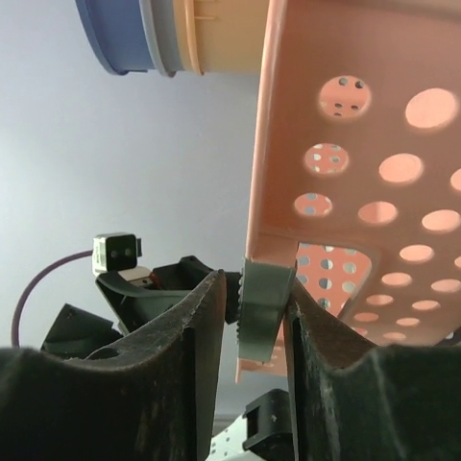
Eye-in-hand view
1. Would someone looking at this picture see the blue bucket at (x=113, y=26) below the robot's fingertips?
No.
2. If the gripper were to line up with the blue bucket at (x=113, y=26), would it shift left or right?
I'd say left.
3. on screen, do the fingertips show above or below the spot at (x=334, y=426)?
In the picture, the fingertips are above the spot at (x=334, y=426).
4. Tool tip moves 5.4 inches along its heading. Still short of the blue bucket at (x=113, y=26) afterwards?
yes
